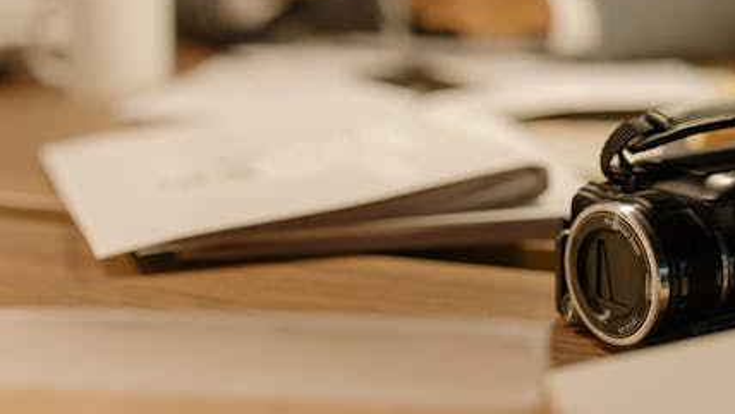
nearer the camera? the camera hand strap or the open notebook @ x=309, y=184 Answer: camera hand strap
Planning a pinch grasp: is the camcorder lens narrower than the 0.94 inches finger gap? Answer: No
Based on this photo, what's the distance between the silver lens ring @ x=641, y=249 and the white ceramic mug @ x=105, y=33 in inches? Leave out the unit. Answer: 22.9
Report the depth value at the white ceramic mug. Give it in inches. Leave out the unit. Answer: 42.8
